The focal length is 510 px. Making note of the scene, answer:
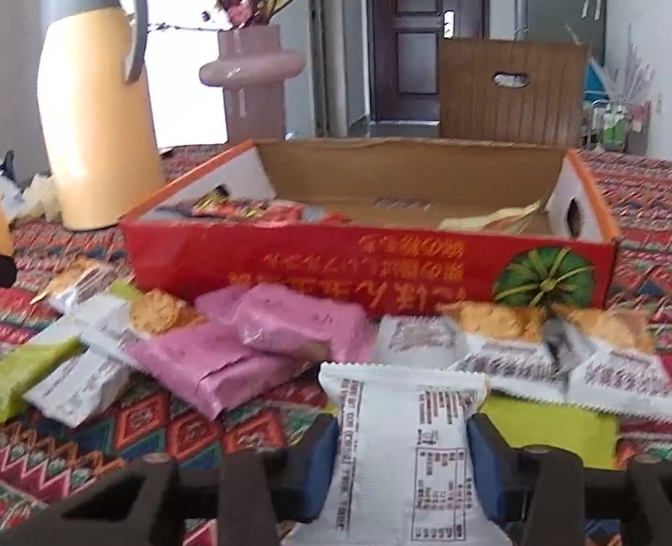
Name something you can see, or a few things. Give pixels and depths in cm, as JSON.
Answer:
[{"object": "red cardboard box", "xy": [368, 258], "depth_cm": 29.4}, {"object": "white snack packet", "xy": [405, 456], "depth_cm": 12.2}, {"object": "green bar", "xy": [552, 428], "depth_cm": 19.5}]

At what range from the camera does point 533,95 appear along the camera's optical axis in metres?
1.19

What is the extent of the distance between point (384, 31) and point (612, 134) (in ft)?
10.94

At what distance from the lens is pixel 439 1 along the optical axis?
168.84 inches

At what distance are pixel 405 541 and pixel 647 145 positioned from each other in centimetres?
220.4

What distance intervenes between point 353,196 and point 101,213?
0.29m

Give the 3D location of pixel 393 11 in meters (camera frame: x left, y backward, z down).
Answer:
(-0.484, -4.404, -2.524)

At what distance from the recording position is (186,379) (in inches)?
9.41

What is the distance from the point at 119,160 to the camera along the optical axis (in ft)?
1.74

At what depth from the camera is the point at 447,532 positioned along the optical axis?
0.11 meters

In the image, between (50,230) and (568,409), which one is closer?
(568,409)

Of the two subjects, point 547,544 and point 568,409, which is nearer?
point 547,544

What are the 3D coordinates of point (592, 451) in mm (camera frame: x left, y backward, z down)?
(-108, -186, 76)

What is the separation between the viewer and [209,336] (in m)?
0.28

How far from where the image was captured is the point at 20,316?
0.38 m

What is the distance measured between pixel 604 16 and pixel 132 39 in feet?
9.89

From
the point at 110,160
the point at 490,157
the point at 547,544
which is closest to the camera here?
the point at 547,544

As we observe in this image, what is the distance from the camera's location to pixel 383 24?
176.32 inches
